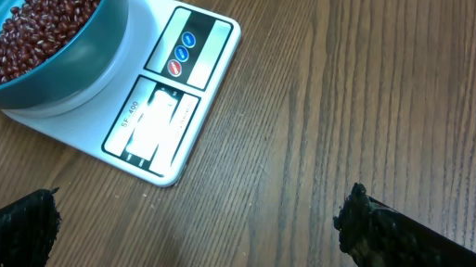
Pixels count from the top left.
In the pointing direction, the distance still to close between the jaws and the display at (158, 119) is 13.4 centimeters.
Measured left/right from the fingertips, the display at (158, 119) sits 3.6 centimeters to the left.
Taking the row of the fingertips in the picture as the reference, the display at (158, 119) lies above it.
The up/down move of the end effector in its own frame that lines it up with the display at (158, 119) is 4.4 centimeters down.
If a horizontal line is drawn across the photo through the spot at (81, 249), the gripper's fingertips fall above it.
